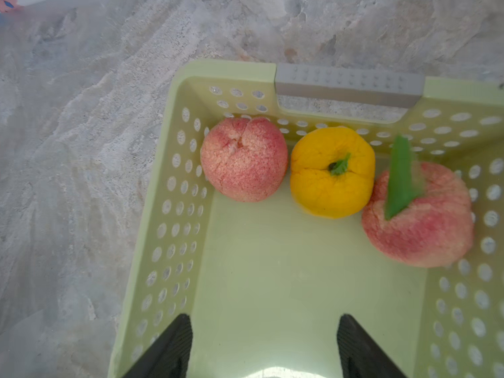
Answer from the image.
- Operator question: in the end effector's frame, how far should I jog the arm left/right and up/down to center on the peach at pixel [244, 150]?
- 1.7 cm left, then 4.5 cm up
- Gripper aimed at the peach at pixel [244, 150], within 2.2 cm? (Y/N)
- N
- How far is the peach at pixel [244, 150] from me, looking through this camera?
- 16.0 cm
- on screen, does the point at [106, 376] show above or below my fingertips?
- below
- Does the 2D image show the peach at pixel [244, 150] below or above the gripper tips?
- above
